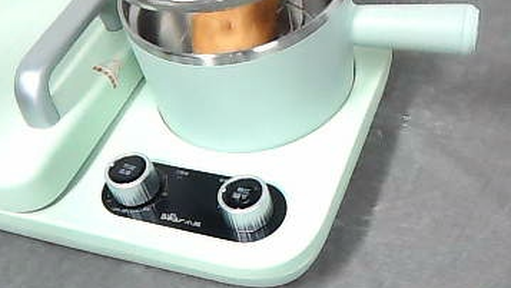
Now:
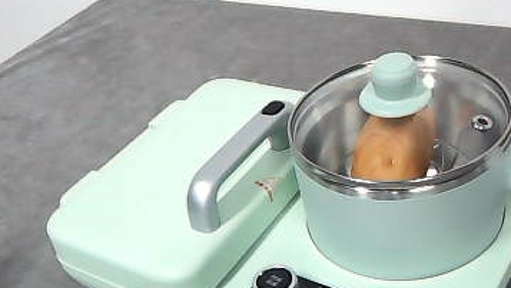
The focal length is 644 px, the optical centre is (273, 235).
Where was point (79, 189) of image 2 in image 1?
out of view
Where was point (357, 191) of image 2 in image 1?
[200, 58]
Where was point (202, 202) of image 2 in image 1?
[32, 95]
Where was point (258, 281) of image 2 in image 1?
[110, 172]
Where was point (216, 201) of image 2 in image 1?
[50, 92]
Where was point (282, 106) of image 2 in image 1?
out of view
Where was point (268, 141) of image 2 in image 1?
[100, 19]
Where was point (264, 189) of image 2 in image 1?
[104, 75]
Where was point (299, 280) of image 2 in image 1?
[155, 165]
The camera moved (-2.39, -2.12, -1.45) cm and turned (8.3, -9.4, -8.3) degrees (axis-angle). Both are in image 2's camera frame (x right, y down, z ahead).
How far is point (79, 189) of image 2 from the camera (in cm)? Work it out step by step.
Match in image 1: out of view, so can't triangulate
Depth by eye ≈ 56.4 cm
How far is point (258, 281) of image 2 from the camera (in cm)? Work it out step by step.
Match in image 1: (110, 172)
Lens distortion: small
Corrected for the turn = (110, 172) rotated by (-8.3, 9.4, 8.3) degrees = (223, 251)
Disparity in x = 223 - 258 = -35 px
Pixels from centre = 223 - 273 = -50 px
Depth = (focal length · move right - pixels from centre · move ahead) / disparity = (644 · (-2.39) - (-50) · (-1.45)) / (-35) = (-1539.16 - 72.5) / (-35) = -1611.66 / (-35) = 46.0 cm
